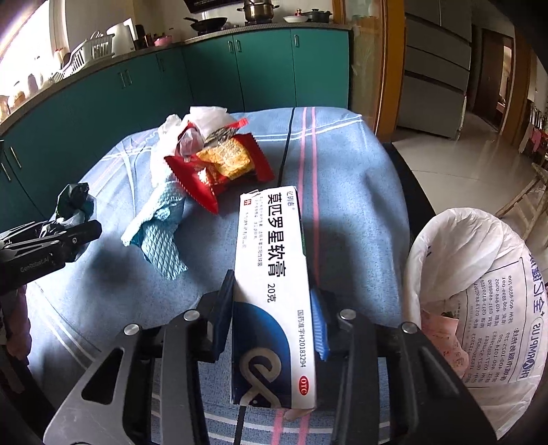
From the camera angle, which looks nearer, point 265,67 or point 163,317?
point 163,317

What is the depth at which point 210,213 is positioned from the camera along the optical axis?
0.606ft

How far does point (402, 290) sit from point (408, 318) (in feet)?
0.077

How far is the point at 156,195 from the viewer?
158 mm

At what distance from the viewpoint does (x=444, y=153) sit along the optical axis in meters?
1.112

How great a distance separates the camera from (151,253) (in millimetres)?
123

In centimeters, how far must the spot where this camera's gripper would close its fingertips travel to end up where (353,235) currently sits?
7.0

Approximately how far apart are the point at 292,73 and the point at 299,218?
1606 mm

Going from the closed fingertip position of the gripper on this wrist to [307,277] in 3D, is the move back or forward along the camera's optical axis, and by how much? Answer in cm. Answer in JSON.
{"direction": "back", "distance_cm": 2.5}

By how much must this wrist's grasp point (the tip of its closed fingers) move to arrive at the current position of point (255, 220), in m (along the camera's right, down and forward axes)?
(-0.011, -0.037, 0.002)

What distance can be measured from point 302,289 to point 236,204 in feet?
0.365

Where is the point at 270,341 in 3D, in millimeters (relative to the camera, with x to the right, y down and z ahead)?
(0, 55, 87)

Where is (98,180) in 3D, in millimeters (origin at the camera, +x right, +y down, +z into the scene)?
(-309, -74, 277)

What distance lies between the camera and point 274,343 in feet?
0.284

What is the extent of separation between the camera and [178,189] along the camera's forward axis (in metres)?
0.164

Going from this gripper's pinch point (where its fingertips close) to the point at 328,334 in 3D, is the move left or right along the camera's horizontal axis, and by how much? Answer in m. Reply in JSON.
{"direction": "right", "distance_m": 0.021}

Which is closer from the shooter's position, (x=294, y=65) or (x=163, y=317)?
(x=163, y=317)

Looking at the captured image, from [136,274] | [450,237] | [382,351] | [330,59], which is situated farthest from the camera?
[330,59]

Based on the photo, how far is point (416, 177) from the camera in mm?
944

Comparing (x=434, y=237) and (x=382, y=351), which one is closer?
(x=382, y=351)

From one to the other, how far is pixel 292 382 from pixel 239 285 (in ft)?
0.187

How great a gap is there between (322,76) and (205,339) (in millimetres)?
1707

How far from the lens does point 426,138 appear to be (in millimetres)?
1257

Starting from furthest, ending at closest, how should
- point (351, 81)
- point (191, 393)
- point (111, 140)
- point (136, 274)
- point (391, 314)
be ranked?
point (351, 81), point (111, 140), point (136, 274), point (391, 314), point (191, 393)

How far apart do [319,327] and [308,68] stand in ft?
5.492

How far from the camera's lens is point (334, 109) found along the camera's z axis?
0.284 metres

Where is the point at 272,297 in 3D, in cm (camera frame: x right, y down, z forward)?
(0.0, 3.8, 10.1)
